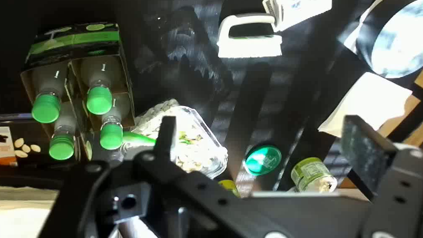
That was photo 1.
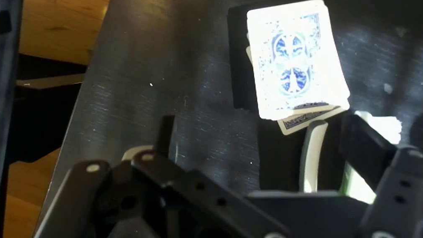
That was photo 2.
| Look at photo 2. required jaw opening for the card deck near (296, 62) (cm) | 8 |
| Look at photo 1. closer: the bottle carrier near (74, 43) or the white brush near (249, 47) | bottle carrier |
